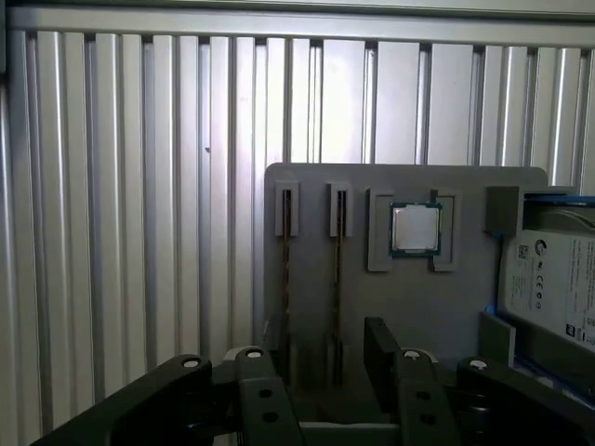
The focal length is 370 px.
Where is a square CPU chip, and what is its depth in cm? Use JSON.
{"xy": [414, 220], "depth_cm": 25.3}
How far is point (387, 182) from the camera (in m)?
0.260
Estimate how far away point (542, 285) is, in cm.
22.2
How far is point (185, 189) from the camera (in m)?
0.266
